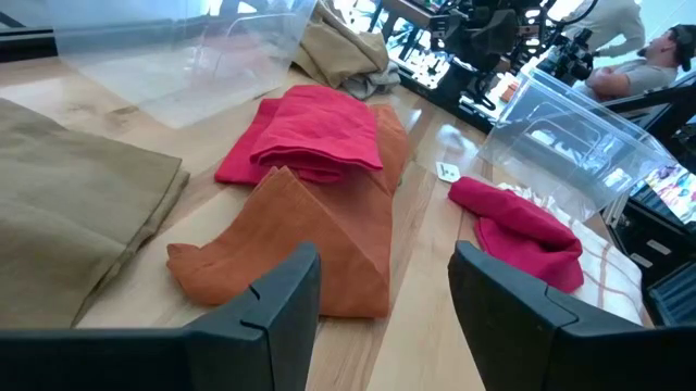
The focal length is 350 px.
Give the fingertip-relative position of the red towel near 310,134, gripper frame.
A: right: 4.9 centimetres, up: 0.1 centimetres and forward: 23.1 centimetres B: left: 4.9 centimetres, up: 0.1 centimetres and forward: 23.1 centimetres
-> B
Would the tool's pointing direction hit within 4 centimetres of the orange cloth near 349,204?
A: Yes B: No
-> B
How far past the fingertips, in the pointing direction, is the orange cloth?
A: 9.3 centimetres B: 19.4 centimetres
-> B
